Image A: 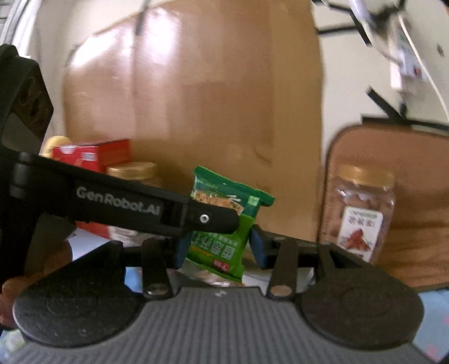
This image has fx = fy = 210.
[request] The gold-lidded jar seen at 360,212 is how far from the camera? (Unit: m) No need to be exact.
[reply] 0.23 m.
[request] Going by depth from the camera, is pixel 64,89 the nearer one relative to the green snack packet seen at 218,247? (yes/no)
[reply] No.
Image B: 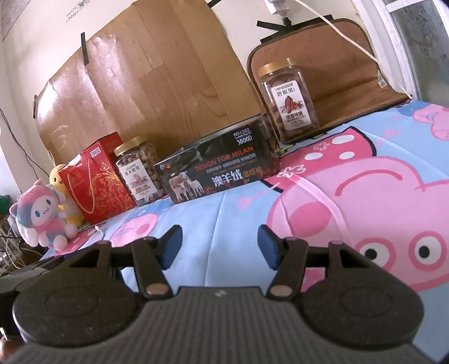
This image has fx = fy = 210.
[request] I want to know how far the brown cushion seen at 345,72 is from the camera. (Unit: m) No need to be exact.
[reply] 0.42 m.
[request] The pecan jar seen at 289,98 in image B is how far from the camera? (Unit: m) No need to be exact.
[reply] 0.38 m.
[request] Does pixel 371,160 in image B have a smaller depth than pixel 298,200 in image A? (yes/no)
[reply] Yes.
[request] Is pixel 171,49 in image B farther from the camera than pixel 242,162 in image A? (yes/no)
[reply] Yes.
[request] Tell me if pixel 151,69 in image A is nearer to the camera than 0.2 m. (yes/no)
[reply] No.
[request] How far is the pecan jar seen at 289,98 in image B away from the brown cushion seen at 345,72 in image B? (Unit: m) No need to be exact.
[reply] 0.22 m.
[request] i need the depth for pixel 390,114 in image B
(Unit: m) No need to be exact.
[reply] 0.28 m.
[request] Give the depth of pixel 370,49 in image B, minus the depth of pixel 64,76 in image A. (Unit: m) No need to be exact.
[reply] -0.13 m.
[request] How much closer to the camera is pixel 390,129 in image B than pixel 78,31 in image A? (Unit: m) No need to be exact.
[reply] 0.23 m.
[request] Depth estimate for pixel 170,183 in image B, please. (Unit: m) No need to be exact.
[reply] 0.36 m.
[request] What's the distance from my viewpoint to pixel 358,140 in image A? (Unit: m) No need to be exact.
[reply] 0.29 m.
